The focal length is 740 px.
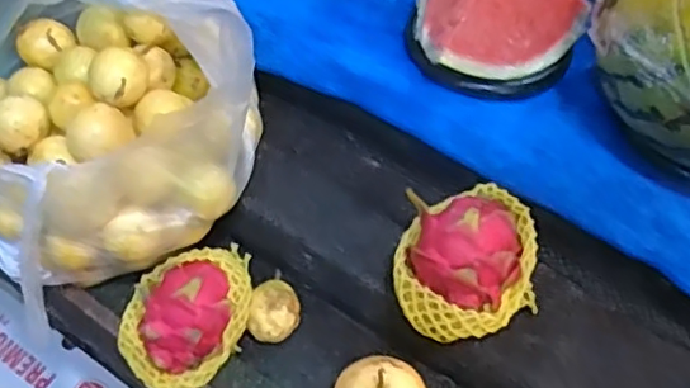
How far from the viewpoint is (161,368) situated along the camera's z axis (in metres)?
0.622

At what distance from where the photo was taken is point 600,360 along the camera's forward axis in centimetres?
61.9

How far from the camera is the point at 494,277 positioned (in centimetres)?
58.3

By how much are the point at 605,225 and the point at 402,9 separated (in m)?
0.290

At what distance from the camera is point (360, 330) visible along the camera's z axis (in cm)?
69.7

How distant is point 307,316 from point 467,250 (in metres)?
0.196

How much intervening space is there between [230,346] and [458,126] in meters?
0.278

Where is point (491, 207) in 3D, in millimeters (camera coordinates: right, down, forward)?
(117, 11, 604)

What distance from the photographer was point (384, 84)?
0.684 m

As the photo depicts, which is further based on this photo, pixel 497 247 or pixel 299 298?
pixel 299 298

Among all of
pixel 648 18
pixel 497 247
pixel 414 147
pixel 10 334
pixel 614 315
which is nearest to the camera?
pixel 648 18

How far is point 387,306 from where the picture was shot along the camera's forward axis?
65.5 centimetres

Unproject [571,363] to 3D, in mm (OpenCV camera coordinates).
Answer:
(183, 137, 615)

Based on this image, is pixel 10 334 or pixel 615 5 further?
pixel 10 334

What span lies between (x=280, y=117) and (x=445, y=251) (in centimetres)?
27.2

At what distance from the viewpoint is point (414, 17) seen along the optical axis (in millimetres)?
719

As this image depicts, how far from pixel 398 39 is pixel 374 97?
0.230 feet

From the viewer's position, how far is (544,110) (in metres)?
0.673

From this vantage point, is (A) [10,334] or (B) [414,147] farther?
(A) [10,334]

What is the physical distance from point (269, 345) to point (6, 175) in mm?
282

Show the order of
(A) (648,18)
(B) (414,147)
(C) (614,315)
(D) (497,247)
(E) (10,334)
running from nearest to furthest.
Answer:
(A) (648,18)
(D) (497,247)
(C) (614,315)
(B) (414,147)
(E) (10,334)

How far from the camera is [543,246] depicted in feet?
2.206

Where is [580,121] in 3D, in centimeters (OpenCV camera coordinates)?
(20.5, -6.4, 66.2)
